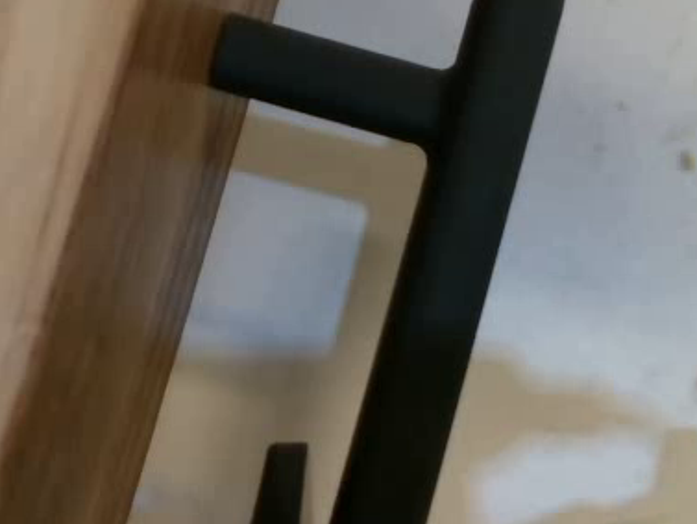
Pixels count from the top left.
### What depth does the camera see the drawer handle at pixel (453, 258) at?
173 mm.

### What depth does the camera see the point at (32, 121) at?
116 mm.

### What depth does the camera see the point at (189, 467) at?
252 mm.

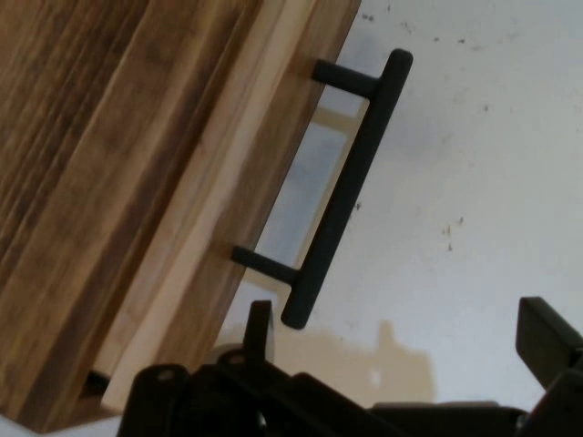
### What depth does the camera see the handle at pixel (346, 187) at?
323 mm.

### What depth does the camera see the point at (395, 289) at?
377 mm.

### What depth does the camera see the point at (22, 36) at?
295 mm.

